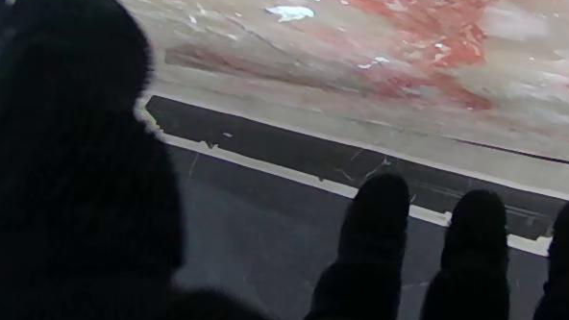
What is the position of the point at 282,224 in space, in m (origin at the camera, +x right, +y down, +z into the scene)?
(0.002, 0.075, 0.644)

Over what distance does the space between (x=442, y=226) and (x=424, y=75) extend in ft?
0.884

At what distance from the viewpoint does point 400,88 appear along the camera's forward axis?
386 mm

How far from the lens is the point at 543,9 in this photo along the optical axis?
0.181 metres

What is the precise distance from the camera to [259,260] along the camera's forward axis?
2.099 feet

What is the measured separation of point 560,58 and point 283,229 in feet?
1.496

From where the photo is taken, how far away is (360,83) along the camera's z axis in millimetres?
413

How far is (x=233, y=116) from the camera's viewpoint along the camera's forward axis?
29.06 inches

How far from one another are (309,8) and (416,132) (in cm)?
33.5

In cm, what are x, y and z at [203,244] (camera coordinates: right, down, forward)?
(-9.2, 10.2, 68.8)

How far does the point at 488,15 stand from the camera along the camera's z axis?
20.3 centimetres

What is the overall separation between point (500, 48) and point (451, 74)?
0.236 feet

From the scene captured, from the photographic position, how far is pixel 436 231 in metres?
0.550

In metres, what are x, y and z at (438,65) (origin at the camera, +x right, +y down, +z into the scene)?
(0.090, -0.055, 0.293)

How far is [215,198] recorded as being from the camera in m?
0.706

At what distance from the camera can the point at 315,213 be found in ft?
2.056
